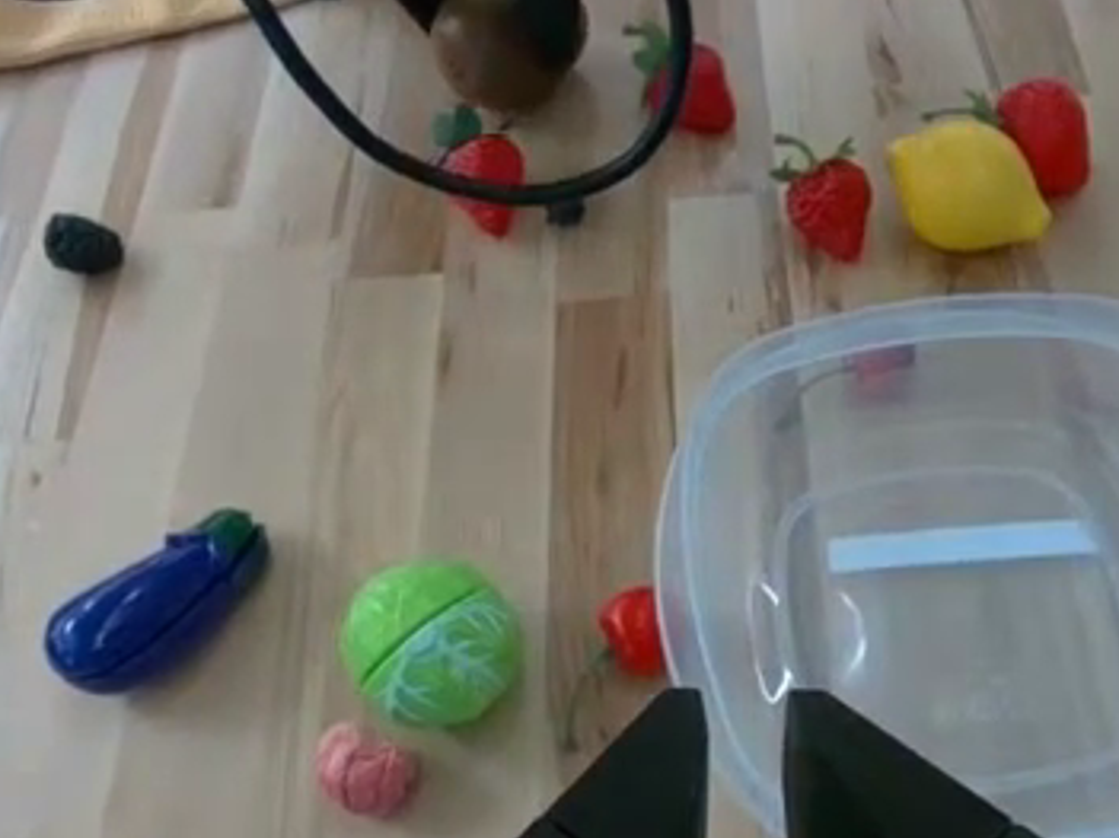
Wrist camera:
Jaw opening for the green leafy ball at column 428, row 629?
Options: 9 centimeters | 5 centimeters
5 centimeters
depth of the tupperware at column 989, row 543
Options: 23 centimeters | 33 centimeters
33 centimeters
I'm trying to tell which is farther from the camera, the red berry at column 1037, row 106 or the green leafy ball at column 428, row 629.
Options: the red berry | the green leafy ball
the red berry
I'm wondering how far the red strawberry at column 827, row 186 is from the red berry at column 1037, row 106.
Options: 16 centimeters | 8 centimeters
8 centimeters
